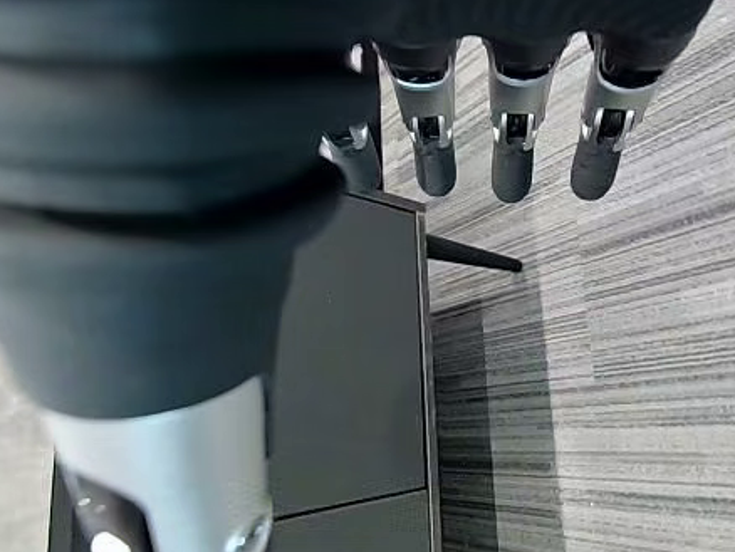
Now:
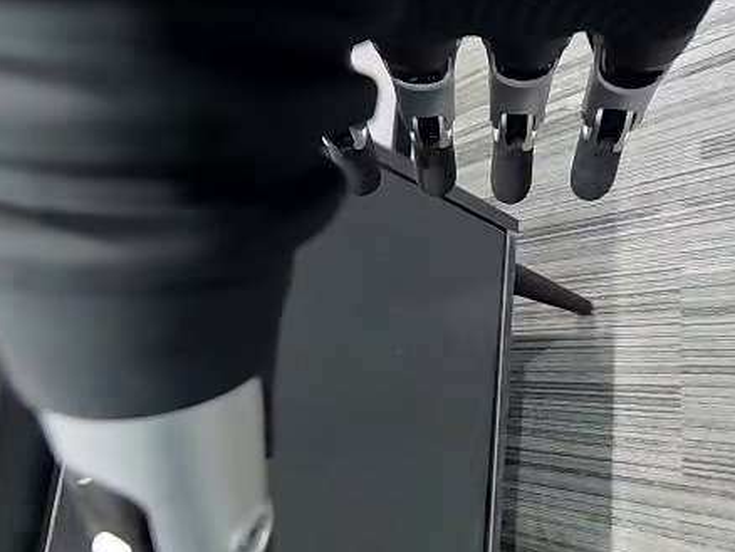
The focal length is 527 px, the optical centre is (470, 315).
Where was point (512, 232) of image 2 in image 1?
[420, 213]
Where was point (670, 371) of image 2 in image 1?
[578, 301]
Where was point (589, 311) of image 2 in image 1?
[520, 268]
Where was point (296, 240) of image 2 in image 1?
on the gripper
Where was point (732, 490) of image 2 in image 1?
[625, 381]
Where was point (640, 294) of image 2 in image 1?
[552, 247]
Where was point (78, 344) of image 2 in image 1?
on the gripper
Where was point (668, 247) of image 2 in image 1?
[567, 205]
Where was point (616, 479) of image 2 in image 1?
[552, 392]
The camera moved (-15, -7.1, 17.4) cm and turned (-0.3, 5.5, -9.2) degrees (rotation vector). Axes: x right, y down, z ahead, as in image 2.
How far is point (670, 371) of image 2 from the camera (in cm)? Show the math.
Match in image 1: (578, 301)
Lens distortion: small
Corrected for the turn = (578, 301) rotated by (0.3, -5.5, 9.2) degrees = (527, 312)
Disparity in x = 527 - 670 = -143 px
Pixels from centre = 527 - 470 = 57 px
Depth = (focal length · move right - pixels from centre · move ahead) / disparity = (527 · (-15) - 57 · 17.4) / (-143) = (-7905 - 991.8) / (-143) = -8896.8 / (-143) = 62.2 cm
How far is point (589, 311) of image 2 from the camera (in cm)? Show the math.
Match in image 1: (520, 268)
Lens distortion: small
Corrected for the turn = (520, 268) rotated by (0.3, -5.5, 9.2) degrees = (477, 270)
Disparity in x = 477 - 589 = -112 px
Pixels from centre = 477 - 470 = 7 px
Depth = (focal length · move right - pixels from centre · move ahead) / disparity = (527 · (-15) - 7 · 17.4) / (-112) = (-7905 - 121.8) / (-112) = -8026.8 / (-112) = 71.7 cm
